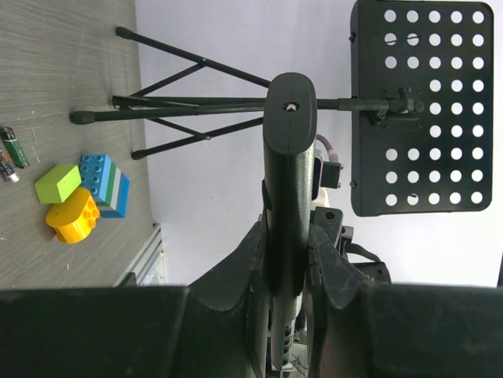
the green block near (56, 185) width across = 3.5 cm
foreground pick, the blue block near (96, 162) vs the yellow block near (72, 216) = the yellow block
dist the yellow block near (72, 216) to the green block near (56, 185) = 4.1 cm
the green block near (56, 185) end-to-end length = 5.5 cm
